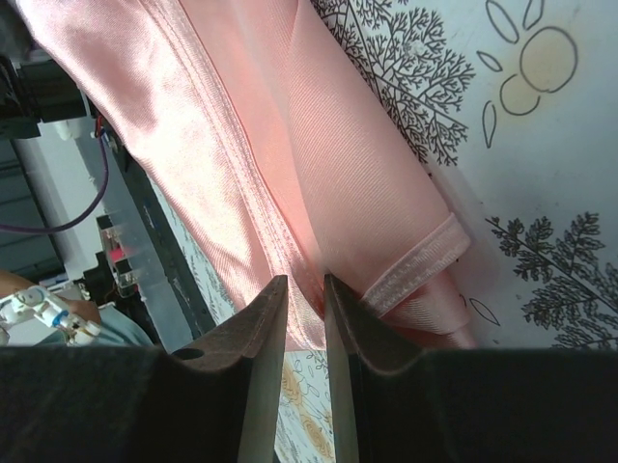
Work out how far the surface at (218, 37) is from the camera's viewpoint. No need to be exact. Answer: 15 cm
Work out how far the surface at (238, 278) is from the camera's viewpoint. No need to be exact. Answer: 20 cm
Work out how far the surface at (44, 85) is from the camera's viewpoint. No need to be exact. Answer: 38 cm
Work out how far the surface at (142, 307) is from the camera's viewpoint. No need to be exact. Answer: 101 cm
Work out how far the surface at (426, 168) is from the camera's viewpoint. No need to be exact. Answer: 10 cm
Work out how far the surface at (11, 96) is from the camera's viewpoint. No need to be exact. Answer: 36 cm
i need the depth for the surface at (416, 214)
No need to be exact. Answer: 10 cm
